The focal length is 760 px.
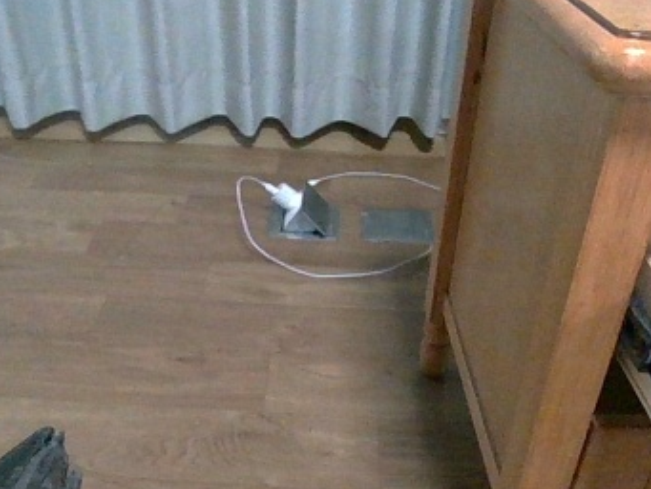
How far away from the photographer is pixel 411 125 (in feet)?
5.208

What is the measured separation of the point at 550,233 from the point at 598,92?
0.111 m

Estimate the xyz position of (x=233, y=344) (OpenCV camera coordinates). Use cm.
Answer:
(-12.1, 13.3, 100.0)

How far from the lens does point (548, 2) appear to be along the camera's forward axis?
1.450 feet

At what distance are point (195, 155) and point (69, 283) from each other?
49.4cm

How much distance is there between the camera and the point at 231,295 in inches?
43.23

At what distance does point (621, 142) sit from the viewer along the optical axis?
39.1cm

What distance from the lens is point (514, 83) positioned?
59.0cm

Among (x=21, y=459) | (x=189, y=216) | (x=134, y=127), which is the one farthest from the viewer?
(x=134, y=127)

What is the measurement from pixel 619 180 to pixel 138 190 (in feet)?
3.599

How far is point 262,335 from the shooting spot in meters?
1.020

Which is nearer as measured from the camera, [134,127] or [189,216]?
[189,216]

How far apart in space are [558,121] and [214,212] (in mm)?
904

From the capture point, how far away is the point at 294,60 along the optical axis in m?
1.465

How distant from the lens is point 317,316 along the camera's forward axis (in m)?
1.065

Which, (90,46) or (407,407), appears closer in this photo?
(407,407)

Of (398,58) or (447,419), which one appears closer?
(447,419)

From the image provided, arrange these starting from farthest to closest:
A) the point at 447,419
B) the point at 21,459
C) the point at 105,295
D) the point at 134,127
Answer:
1. the point at 134,127
2. the point at 105,295
3. the point at 447,419
4. the point at 21,459

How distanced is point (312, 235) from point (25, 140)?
68.8 cm

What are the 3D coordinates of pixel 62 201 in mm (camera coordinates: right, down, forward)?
(-460, -74, 1329)

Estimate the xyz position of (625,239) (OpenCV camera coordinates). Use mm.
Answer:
(164, -2, 422)

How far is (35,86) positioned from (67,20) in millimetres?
156

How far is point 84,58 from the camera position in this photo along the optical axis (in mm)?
1461
